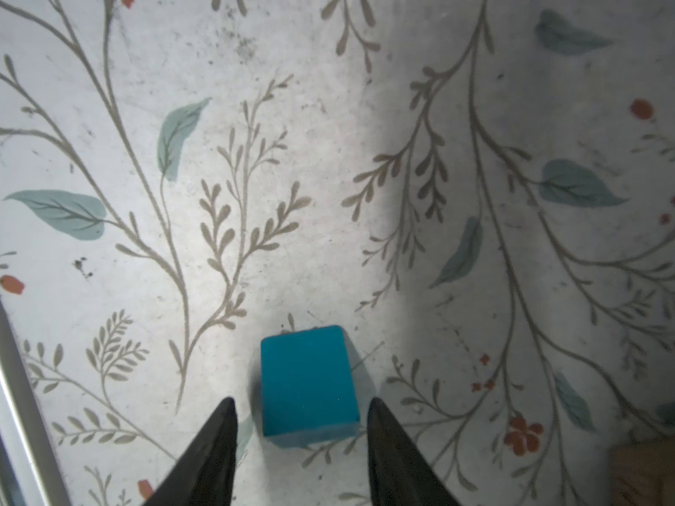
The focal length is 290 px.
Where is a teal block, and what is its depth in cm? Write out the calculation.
Position in the image: (307, 388)
Edges: (261, 395), (351, 380)
Size in the image = √((351 − 261)² + (395 − 380)²) = 91 px
True size ≈ 3.0 cm
Depth = focal length × true size ÷ size in the image = 290 × 3.0 ÷ 91 = 9.6 cm
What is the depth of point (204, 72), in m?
0.09
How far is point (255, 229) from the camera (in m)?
0.10
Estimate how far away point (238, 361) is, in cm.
10.6
